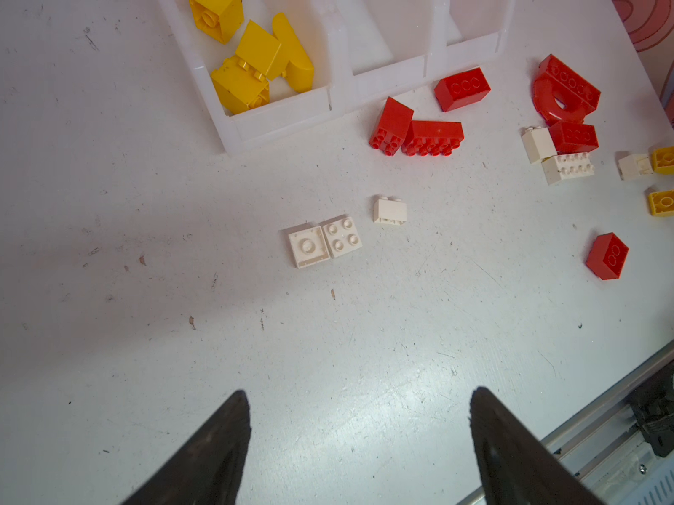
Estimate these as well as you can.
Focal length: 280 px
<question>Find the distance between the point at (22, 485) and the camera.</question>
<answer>Approximately 0.213 m.</answer>
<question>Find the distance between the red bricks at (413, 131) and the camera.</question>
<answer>Approximately 0.295 m.</answer>
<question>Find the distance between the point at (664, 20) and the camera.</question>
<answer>Approximately 0.466 m.</answer>
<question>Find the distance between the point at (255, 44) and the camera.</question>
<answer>Approximately 0.247 m.</answer>
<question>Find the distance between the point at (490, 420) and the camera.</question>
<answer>Approximately 0.079 m.</answer>
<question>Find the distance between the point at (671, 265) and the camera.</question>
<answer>Approximately 0.387 m.</answer>
